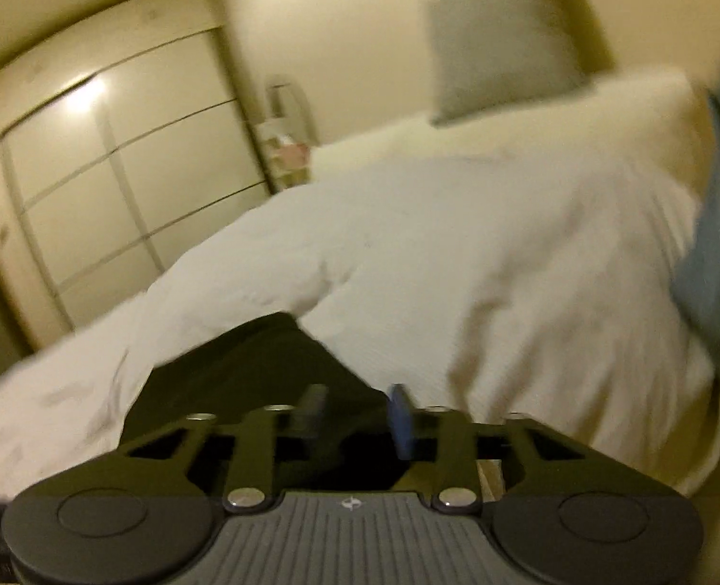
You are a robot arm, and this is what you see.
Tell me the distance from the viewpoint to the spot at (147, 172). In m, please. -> Around 1.737 meters.
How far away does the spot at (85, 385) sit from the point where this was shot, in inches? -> It's roughly 18.0 inches from the lens.
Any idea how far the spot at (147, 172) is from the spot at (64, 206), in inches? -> About 22.8 inches, straight-line.
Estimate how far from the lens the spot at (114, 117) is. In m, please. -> It's 1.563 meters away.
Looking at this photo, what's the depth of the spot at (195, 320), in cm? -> Looks like 40.8 centimeters.
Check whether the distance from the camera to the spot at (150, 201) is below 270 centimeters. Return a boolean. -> true
